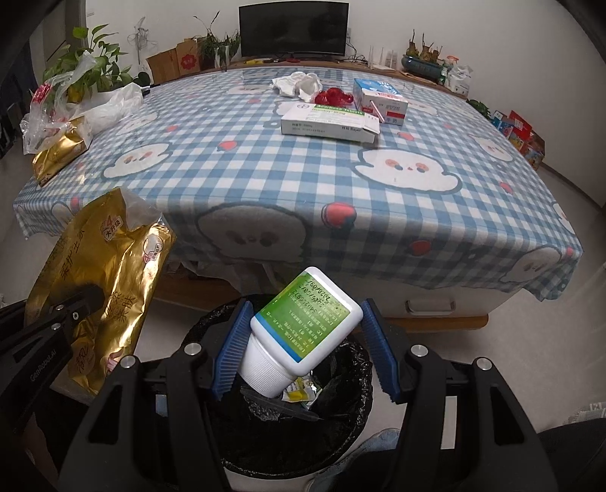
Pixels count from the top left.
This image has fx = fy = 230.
**Question:** Tell me how far it is between the surface at 283,181 and the surface at 381,126. Give it in millimeters. Answer in JSON.
**Answer:** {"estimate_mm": 185}

**Question:** Which one's further back, the surface at 293,337 or the surface at 249,157? Answer in JSON.
**Answer:** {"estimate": "surface at 249,157"}

**Question:** Measure the straight-line distance from the surface at 244,102 to the surface at 249,157. Give it in millimeters. Answer in JSON.
**Answer:** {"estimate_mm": 193}

**Question:** Is it the case that the surface at 381,126 is closer to the camera than the surface at 283,181? Answer in JSON.
**Answer:** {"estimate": false}

**Question:** The surface at 244,102 is how far from the camera? Give it in millimeters. Answer in JSON.
**Answer:** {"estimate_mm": 329}

